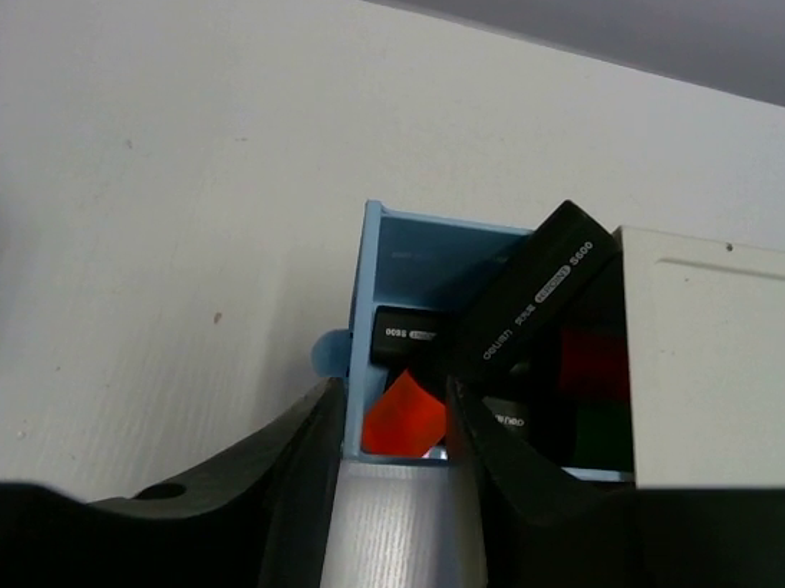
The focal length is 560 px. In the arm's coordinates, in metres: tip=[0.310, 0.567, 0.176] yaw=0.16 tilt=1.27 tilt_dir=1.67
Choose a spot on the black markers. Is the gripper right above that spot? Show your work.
Black markers: pixel (534, 299)
Where the gripper would land: (381, 411)
Error right in the picture ≈ 0.042 m
Error up in the picture ≈ 0.031 m
Picture right, in the arm's axes = (cos(yaw), sin(yaw)) = (cos(0.16), sin(0.16)) = (0.987, 0.159)
Picture up, in the arm's axes = (-sin(yaw), cos(yaw)) = (-0.159, 0.987)
Move = error right × picture right + error up × picture up = 0.042 × (0.987, 0.159) + 0.031 × (-0.159, 0.987) = (0.037, 0.037) m
New position = tip + move = (0.310, 0.567) + (0.037, 0.037) = (0.347, 0.604) m
Length of the move = √(0.037² + 0.037²) = 0.052 m
Lined up (within 0.02 m)? 0.052 ≥ 0.02, so no
